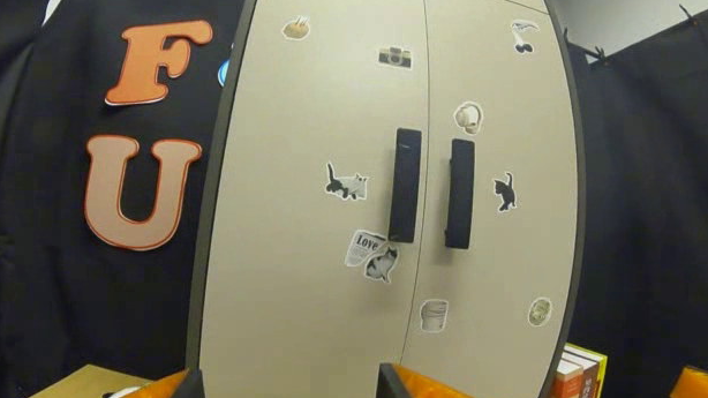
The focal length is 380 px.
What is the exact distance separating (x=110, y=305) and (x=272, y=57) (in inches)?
32.90

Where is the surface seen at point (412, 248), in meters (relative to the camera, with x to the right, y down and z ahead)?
(0.072, 0.067, 0.441)

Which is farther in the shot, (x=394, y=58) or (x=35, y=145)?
(x=35, y=145)

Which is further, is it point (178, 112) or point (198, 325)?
point (178, 112)

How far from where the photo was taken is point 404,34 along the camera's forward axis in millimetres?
481

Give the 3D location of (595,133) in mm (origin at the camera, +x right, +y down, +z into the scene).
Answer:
(903, -270, 1132)

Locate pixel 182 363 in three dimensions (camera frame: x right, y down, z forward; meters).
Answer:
(-0.449, 0.517, 0.835)

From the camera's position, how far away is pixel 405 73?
0.470 metres

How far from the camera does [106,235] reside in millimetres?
782

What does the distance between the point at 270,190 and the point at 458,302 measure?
0.288 m

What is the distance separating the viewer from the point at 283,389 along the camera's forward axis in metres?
0.416

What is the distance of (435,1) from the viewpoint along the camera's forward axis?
0.501 m

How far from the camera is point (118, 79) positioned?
0.812 m

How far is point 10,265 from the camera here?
2.016ft

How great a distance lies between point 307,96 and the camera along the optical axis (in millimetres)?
447

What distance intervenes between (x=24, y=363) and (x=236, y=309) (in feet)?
2.842

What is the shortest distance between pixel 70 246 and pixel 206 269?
67.0 centimetres

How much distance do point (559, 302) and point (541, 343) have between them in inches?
2.90

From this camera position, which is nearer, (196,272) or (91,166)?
(196,272)

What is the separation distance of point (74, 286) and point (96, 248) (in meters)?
0.154

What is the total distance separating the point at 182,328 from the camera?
2.736 ft
